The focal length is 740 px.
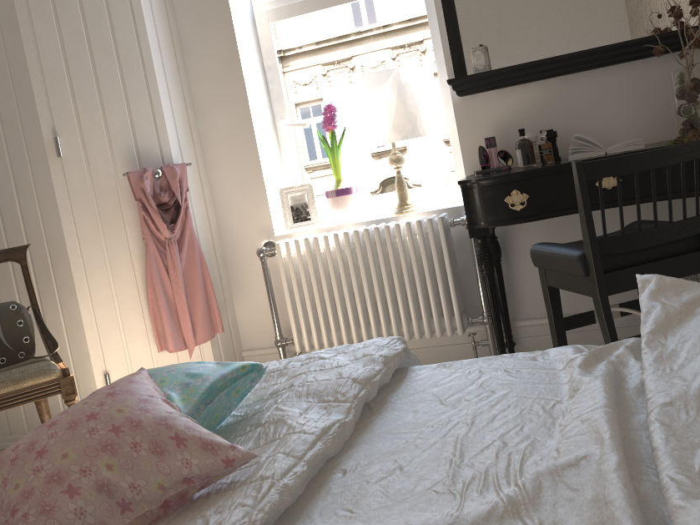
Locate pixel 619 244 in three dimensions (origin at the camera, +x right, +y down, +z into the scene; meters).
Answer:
(0.78, -0.05, 2.13)

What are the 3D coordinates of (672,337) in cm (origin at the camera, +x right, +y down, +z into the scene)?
(58, 13, 134)

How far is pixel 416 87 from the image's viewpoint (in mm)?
3446

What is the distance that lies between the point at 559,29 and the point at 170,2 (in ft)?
5.94

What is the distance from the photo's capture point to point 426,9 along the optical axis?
11.0ft

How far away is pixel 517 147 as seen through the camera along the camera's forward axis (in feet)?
9.59

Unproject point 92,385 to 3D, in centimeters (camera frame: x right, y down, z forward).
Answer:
(-110, 52, 320)

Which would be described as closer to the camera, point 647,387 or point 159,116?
point 647,387

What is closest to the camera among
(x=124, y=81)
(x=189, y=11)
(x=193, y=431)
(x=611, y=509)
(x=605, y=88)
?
(x=611, y=509)

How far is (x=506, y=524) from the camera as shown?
37.7 inches

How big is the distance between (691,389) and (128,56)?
9.15ft

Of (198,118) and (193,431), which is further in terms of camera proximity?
(198,118)

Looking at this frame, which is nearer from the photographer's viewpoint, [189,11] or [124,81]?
[124,81]

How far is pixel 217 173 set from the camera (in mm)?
3561

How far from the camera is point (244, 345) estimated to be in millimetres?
3686

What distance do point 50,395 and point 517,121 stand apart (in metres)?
2.10

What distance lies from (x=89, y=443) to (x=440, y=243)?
2.30 meters

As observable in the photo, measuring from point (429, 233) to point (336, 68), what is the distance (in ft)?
3.29

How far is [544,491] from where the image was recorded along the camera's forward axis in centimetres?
101

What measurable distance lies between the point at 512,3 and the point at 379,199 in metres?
1.11

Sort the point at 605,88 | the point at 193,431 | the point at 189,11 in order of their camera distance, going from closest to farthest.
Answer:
the point at 193,431 → the point at 605,88 → the point at 189,11

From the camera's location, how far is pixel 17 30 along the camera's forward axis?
2996 mm

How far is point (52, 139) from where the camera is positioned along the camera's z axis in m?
3.07
